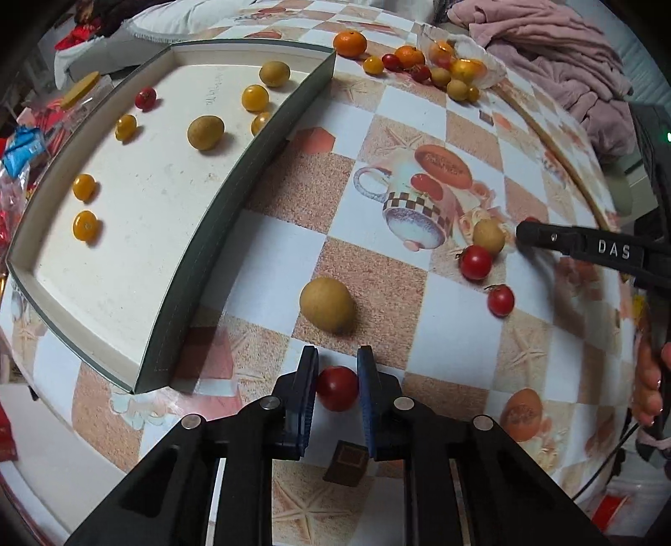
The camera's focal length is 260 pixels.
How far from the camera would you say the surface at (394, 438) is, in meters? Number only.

0.068

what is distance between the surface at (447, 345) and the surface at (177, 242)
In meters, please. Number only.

0.173

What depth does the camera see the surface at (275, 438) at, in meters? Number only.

0.067

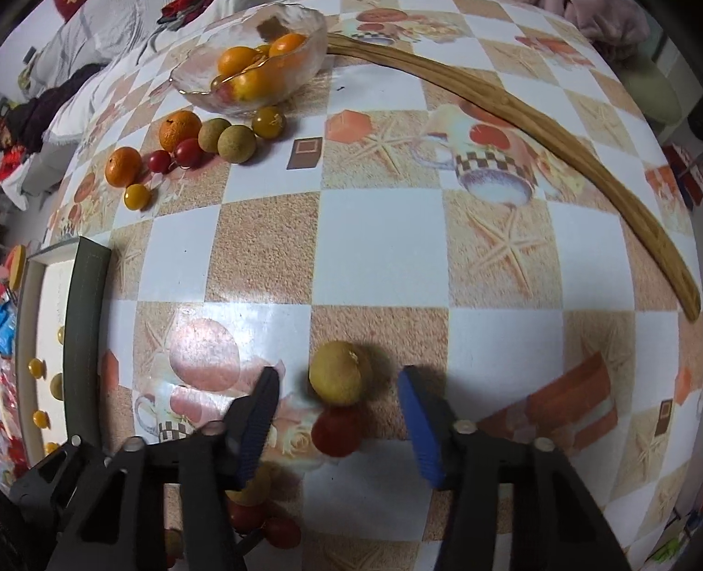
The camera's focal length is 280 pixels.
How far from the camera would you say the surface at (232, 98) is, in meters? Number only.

0.145

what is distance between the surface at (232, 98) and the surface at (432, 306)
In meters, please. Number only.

0.177

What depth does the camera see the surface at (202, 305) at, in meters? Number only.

0.147

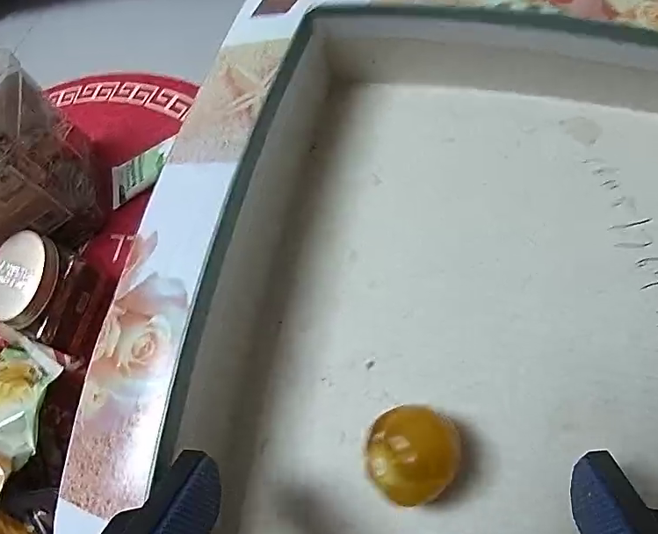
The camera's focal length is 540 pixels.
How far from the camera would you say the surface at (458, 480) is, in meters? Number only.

0.126

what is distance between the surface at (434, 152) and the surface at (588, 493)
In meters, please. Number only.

0.113

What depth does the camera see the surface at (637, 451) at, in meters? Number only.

0.116

